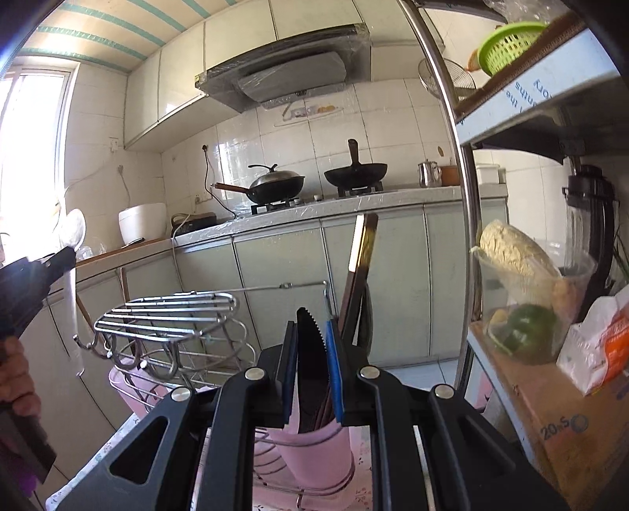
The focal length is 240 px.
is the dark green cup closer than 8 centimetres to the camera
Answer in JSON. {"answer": null}
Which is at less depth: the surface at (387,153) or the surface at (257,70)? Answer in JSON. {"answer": "surface at (257,70)"}
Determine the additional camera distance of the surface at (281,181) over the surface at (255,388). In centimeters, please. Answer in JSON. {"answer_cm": 104.9}
